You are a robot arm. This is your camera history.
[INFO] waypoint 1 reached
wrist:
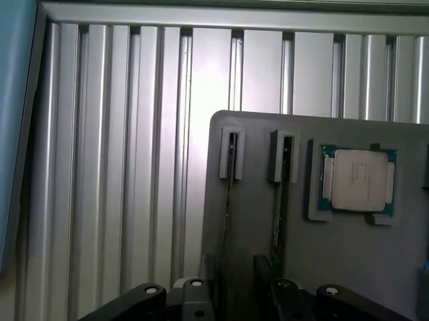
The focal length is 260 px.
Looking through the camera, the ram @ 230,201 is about 7.6 inches away.
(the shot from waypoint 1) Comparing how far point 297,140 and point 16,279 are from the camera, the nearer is point 297,140.
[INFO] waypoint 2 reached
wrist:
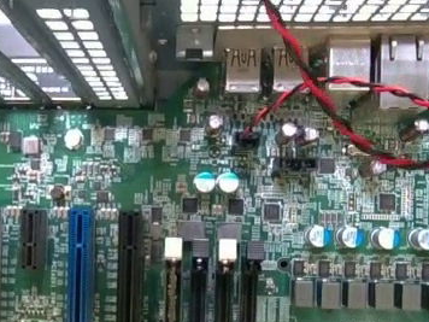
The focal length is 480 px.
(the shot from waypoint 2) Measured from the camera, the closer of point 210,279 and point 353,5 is point 353,5.
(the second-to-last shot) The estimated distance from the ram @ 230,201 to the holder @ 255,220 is 0.9 inches.
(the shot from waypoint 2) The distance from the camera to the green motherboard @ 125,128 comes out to 7.9 inches.
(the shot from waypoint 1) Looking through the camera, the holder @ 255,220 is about 7.6 inches away.
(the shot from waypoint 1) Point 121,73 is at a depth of 8.2 inches.
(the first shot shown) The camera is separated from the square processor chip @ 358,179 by 7.1 inches.
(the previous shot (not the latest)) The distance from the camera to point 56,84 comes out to 8.1 inches.
